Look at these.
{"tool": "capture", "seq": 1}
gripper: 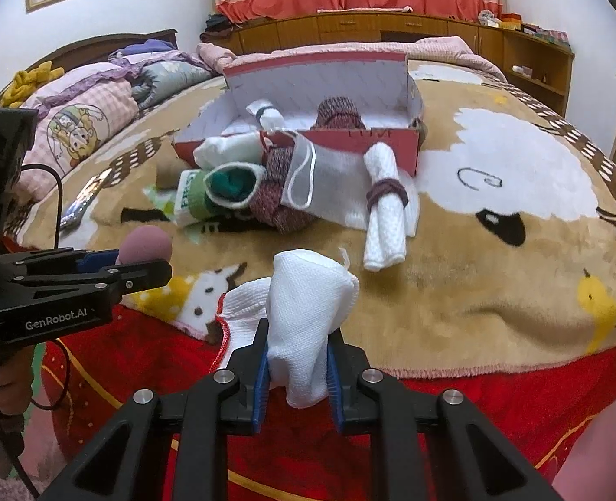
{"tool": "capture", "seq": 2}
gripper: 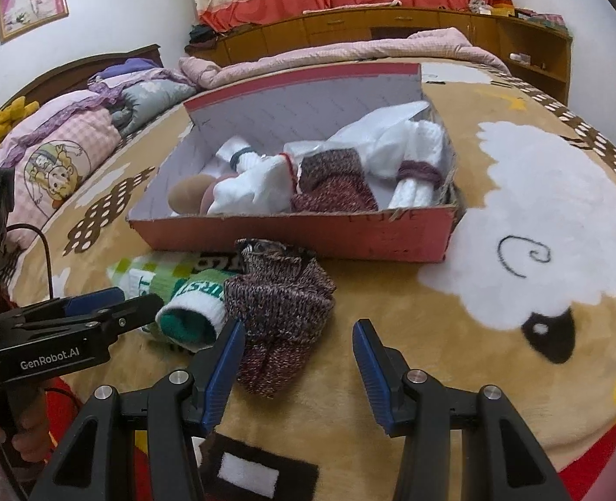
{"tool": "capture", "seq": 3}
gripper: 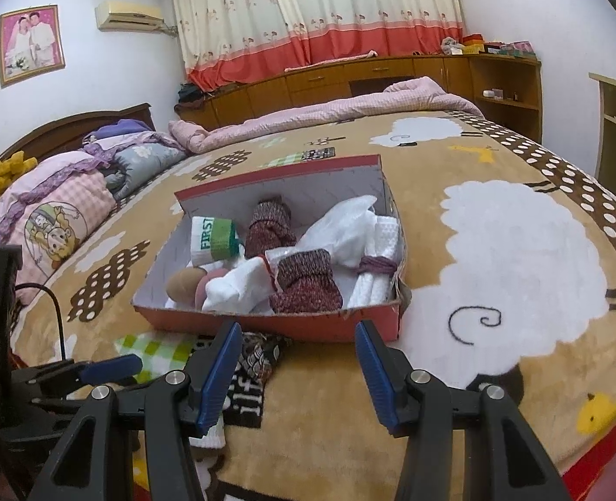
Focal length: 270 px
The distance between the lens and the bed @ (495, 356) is 6.2 inches.
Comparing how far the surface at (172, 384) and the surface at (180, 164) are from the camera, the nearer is the surface at (172, 384).
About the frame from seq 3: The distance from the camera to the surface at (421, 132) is 25.5 inches.
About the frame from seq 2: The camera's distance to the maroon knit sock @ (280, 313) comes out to 5.0 inches.
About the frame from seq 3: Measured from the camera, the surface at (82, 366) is 5.4 inches away.
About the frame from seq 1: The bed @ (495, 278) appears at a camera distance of 6.2 inches.
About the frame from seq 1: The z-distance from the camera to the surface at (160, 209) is 10.6 inches.
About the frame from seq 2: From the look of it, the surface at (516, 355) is 4.4 inches from the camera.
